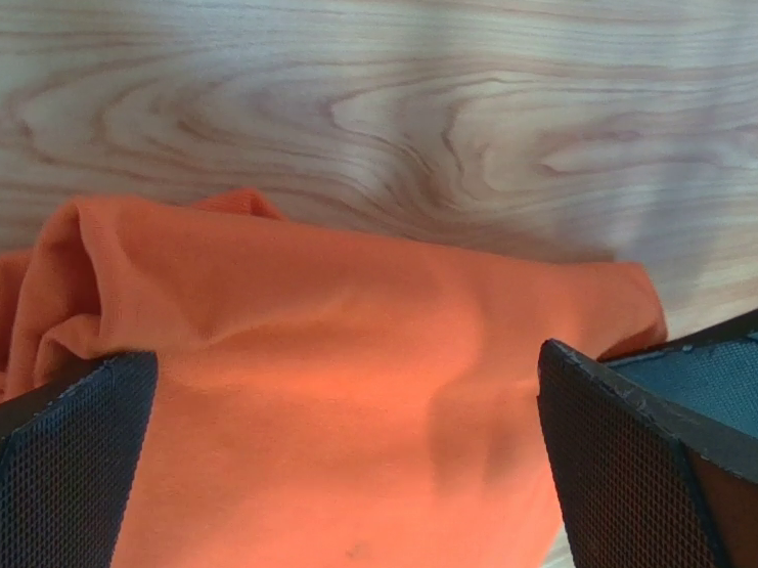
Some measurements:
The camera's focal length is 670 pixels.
Input: Is 100 mm more than the distance from the fingertips to the cloth at (345, 509)?
Options: No | Yes
Output: Yes
